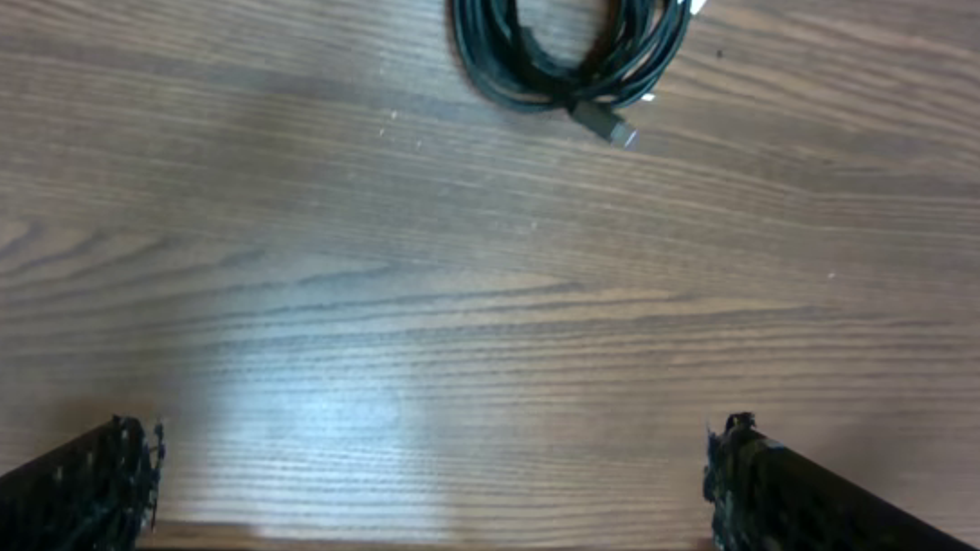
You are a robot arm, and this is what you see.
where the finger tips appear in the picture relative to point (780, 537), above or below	above
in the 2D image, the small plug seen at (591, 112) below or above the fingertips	above
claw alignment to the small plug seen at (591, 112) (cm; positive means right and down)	(6.5, -1.3)
